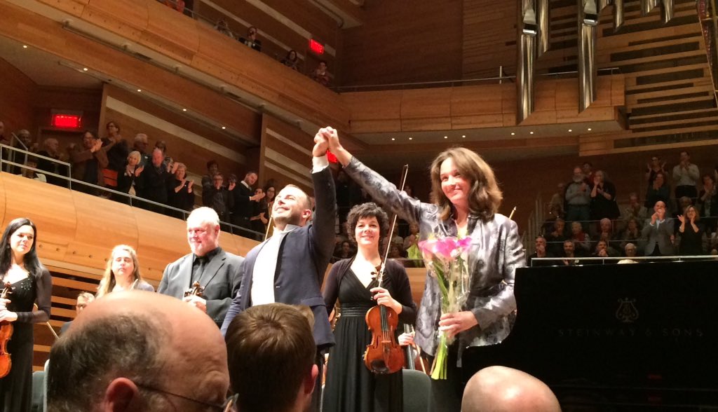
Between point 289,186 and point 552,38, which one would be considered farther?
point 552,38

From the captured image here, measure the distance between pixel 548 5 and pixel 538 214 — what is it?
405 cm

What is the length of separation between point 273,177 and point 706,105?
7.92 m

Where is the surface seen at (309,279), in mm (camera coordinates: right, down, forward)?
(-220, 329, 3400)

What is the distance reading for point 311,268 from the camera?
135 inches

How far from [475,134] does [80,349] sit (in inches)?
578

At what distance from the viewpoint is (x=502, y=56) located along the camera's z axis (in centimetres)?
1597

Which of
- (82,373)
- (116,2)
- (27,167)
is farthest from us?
(116,2)

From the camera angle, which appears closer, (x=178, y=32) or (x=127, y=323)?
(x=127, y=323)

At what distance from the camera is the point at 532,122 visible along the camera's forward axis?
47.3ft

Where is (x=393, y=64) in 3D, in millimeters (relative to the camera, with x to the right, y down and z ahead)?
(784, -3190, 17266)

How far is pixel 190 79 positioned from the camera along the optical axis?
1304 centimetres

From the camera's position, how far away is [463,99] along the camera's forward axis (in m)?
14.9

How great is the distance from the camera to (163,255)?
1055 cm

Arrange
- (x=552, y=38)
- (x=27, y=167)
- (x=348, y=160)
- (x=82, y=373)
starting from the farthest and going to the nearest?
1. (x=552, y=38)
2. (x=27, y=167)
3. (x=348, y=160)
4. (x=82, y=373)

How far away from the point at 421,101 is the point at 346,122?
153 cm

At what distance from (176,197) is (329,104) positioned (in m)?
4.84

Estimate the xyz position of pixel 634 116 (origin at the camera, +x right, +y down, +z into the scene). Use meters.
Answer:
(5.14, -1.67, 14.27)

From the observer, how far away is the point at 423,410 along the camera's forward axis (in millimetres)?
4602

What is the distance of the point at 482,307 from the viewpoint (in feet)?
9.02

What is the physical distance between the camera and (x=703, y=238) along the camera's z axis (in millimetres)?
10875

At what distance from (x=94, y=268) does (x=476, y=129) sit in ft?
26.0

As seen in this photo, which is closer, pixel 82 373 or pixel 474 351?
pixel 82 373
